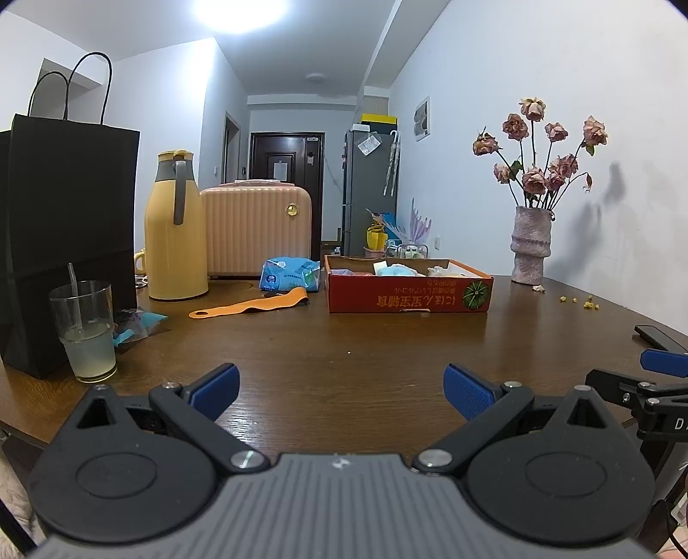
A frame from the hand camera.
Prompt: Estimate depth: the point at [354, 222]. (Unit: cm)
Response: It's 335 centimeters away.

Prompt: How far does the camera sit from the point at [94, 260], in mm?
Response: Estimated at 353 millimeters.

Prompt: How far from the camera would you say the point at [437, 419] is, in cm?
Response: About 28 centimeters from the camera.

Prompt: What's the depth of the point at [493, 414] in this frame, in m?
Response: About 0.08 meters from the camera.

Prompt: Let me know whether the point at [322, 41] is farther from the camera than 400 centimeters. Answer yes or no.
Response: no

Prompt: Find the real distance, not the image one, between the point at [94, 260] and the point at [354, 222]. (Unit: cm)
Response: Around 310 centimeters.

